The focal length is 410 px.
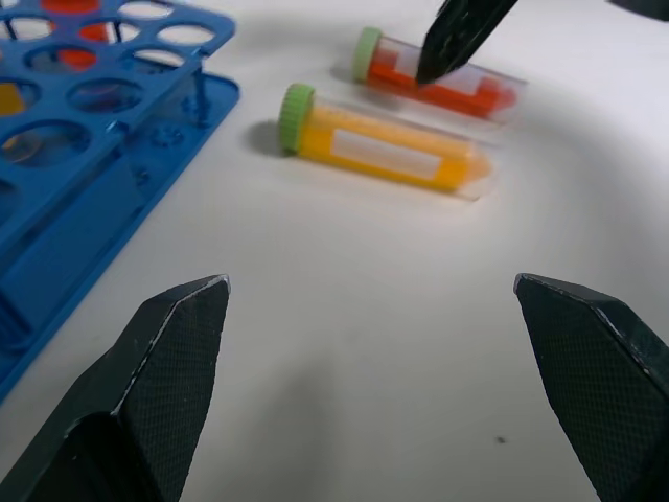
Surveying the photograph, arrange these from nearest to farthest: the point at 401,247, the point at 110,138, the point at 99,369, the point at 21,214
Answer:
1. the point at 99,369
2. the point at 21,214
3. the point at 110,138
4. the point at 401,247

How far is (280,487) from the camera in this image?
116 mm

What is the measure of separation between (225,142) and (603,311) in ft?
0.646

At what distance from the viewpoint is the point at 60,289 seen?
0.447 feet

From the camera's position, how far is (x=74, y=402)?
2.22 inches

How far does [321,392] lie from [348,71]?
0.232 meters

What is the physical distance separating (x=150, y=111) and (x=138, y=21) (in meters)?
0.076

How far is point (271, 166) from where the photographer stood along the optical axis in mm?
215

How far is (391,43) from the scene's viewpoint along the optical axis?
10.76 inches

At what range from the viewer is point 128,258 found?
0.540 ft

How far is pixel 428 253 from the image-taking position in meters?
0.191

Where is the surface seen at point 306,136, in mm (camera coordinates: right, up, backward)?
(-14, 59, -213)

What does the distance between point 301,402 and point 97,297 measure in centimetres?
8.5

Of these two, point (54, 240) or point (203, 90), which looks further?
point (203, 90)

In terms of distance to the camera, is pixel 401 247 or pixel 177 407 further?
pixel 401 247

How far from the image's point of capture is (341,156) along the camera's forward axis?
0.217 meters

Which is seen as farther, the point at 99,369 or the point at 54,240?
the point at 54,240

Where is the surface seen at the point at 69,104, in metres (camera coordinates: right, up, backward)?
(-0.102, 0.057, -0.158)

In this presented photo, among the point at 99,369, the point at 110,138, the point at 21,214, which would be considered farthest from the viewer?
the point at 110,138

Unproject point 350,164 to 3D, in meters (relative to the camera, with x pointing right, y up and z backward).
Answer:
(0.008, 0.046, -0.219)

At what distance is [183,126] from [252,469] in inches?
6.91

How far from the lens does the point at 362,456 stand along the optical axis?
0.126 metres

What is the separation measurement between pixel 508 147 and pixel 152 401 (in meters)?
0.254
